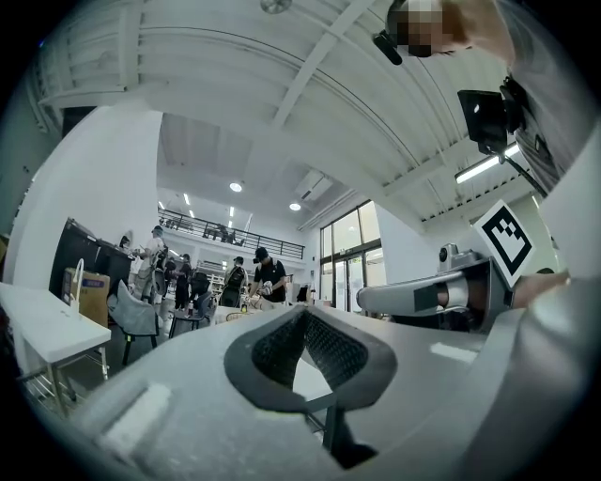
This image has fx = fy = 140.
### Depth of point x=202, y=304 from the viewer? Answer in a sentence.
Point x=202, y=304 sits 1.58 m from the camera.

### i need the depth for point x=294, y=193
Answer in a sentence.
From the viewpoint of this photo, point x=294, y=193 is 6.39 m away.

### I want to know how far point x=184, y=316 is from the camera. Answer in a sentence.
From the look of it, point x=184, y=316 is 1.40 m from the camera.

